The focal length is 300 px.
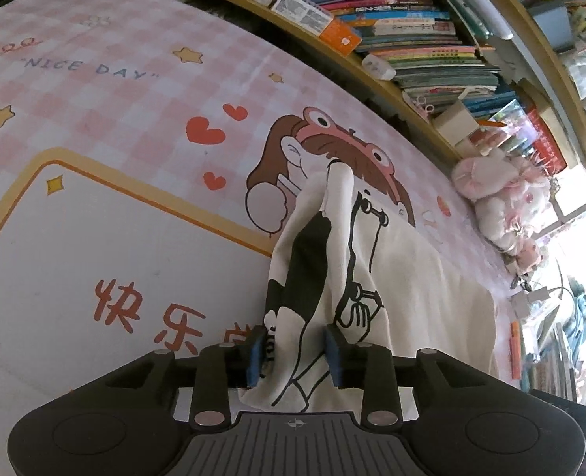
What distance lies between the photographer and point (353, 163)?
31.3cm

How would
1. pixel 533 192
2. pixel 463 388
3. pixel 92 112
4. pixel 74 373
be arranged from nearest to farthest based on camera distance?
pixel 463 388, pixel 74 373, pixel 92 112, pixel 533 192

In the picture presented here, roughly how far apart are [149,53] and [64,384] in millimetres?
293

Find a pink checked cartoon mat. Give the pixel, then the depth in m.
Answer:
(117,153), 0.169 m

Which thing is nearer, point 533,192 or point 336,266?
point 336,266

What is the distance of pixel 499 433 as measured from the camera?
43mm

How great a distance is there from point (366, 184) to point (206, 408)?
0.936 feet

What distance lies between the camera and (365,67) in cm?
41.7

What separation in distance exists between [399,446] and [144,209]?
0.172m

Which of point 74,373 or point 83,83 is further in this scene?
point 83,83

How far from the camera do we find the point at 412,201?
35.6 centimetres

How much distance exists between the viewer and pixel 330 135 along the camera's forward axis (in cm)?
31.9

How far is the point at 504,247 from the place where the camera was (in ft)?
1.496

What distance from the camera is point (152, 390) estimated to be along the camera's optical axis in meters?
0.064

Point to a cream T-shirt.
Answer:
(427, 288)

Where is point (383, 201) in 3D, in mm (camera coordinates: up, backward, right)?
(41, -313, 99)

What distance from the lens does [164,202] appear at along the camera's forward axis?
17.3cm

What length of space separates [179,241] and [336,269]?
9.3 cm

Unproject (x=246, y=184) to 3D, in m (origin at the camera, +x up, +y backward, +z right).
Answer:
(0.040, -0.216, -0.035)

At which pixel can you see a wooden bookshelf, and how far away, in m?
[389, 92], 0.426 m
